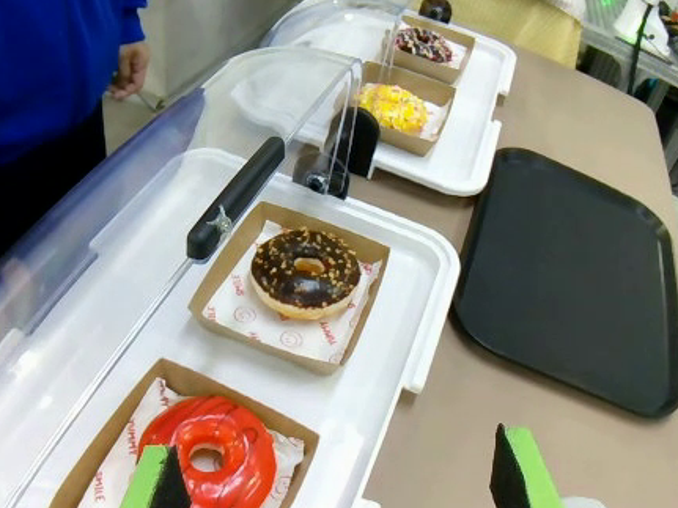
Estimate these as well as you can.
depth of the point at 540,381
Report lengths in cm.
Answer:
48.6 centimeters
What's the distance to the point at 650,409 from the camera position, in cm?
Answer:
48.5 centimeters
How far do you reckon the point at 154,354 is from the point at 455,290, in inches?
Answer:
11.0 inches
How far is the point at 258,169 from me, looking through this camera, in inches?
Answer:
11.4 inches
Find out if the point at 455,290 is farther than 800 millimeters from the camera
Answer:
no
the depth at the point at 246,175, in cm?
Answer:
28.1 centimeters
